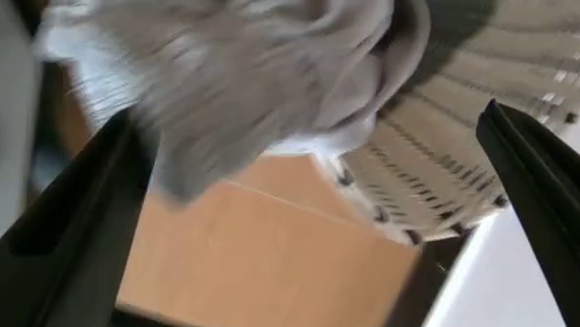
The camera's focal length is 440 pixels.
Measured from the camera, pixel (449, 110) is 0.36 m away.
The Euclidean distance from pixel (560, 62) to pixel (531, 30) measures 0.04 m.
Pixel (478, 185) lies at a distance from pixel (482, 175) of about 0.01 m.
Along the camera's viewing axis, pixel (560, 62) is 0.31 m out.
